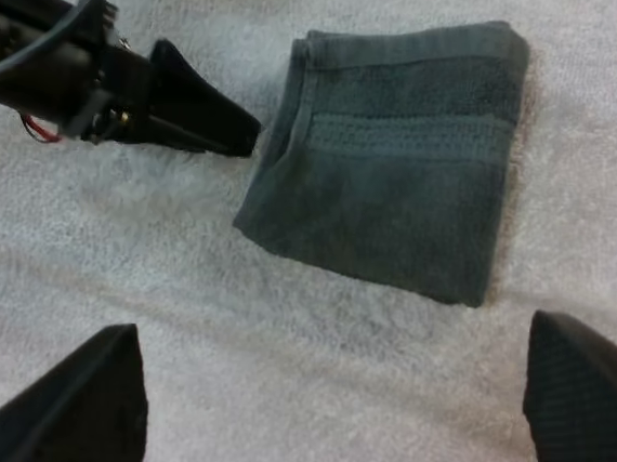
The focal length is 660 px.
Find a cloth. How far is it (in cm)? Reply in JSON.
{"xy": [377, 186], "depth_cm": 35.4}
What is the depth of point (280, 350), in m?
0.375
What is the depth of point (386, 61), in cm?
37.5
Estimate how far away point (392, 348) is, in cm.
35.4
